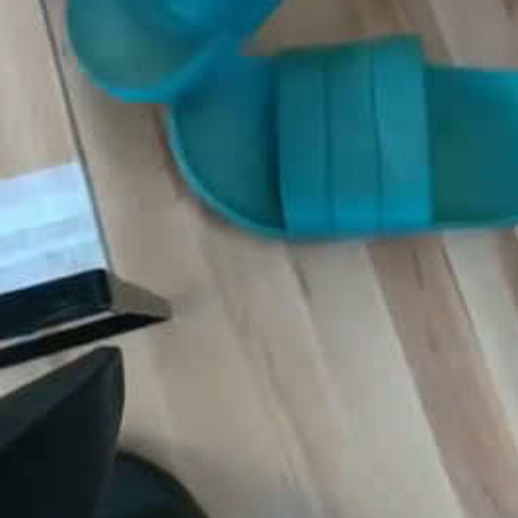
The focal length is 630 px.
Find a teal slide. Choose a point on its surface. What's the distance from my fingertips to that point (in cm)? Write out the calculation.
Where the fingertips would meet: pixel (343, 383), depth ~ 11.0 cm
Teal slide: pixel (343, 141), depth ~ 31.3 cm
Forward = object depth - fingertip depth = 31.3 - 11.0 = 20.3 cm
Right of the fingertips ~ 1.9 cm
Down from the fingertips ~ -8.4 cm
Distance = sqrt(forward**2 + right**2 + down**2) = sqrt(20.3**2 + 1.9**2 + (-8.4)**2) = 22.1 cm
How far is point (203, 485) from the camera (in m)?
0.344
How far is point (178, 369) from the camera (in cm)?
34.9
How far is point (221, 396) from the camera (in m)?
0.349
